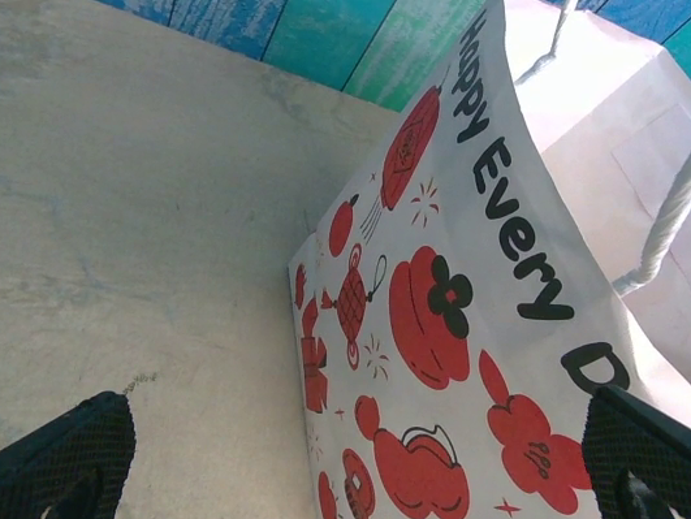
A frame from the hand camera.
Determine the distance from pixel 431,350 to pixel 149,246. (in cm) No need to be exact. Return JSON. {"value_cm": 24}
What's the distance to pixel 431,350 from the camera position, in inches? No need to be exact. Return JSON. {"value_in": 8}
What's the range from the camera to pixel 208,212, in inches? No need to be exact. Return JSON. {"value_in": 16}
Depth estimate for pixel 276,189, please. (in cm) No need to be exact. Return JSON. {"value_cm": 44}
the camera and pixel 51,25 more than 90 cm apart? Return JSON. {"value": false}
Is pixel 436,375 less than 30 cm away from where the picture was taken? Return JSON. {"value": true}
